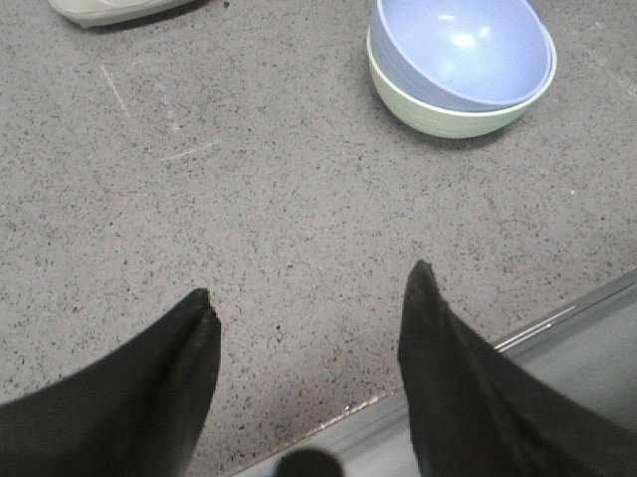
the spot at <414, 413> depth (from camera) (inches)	4
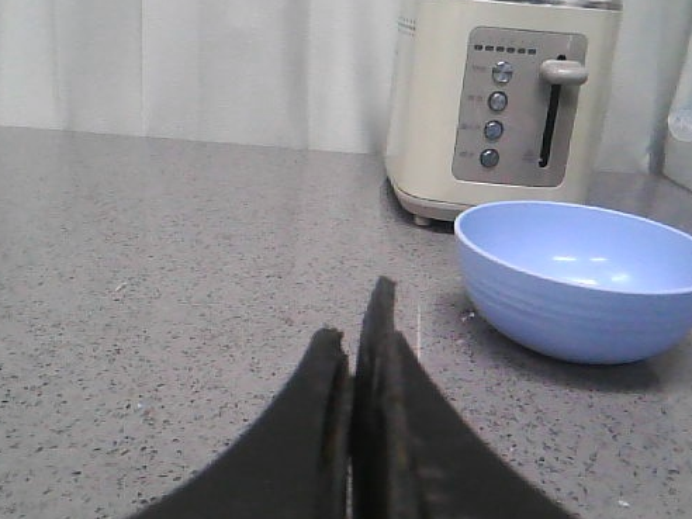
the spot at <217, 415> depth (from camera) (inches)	11
